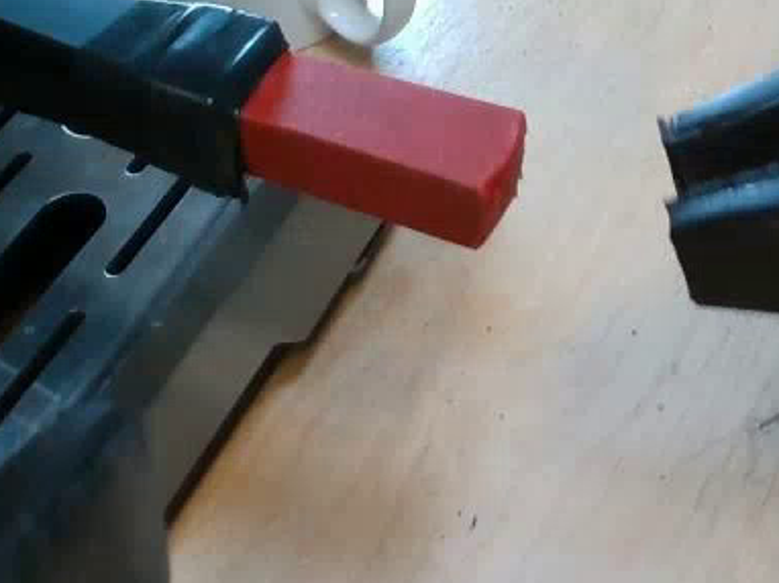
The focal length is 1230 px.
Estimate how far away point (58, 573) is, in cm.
9.5
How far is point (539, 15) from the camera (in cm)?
47.0
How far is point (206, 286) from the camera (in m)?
0.314
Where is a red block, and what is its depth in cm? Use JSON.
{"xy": [384, 149], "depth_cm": 20.3}
